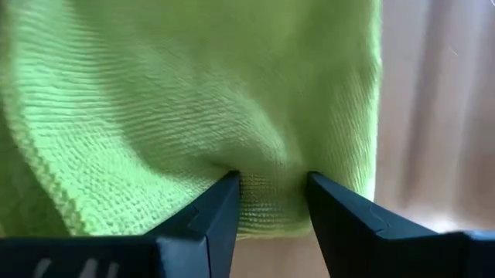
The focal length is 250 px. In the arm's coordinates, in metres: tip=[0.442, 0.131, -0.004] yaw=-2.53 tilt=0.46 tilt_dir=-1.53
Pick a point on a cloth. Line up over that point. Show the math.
Cloth: at (270, 185)
Where the gripper would land: (275, 182)
Offset right in the picture ≈ -0.004 m
Offset up in the picture ≈ 0.000 m
Picture right, in the arm's axes = (cos(yaw), sin(yaw)) = (cos(-2.53), sin(-2.53)) = (-0.819, -0.574)
Picture up, in the arm's axes = (-sin(yaw), cos(yaw)) = (0.574, -0.819)
Move = offset right * picture right + offset up * picture up = -0.004 * (-0.819, -0.574) + 0.000 * (0.574, -0.819) = (0.003, 0.002) m
New position = tip + move = (0.442, 0.131) + (0.003, 0.002) = (0.445, 0.133) m
Distance to move = sqrt(0.003^2 + 0.002^2) = 0.004 m
Lined up to begin with (within 0.02 m)? 0.004 < 0.02, so yes
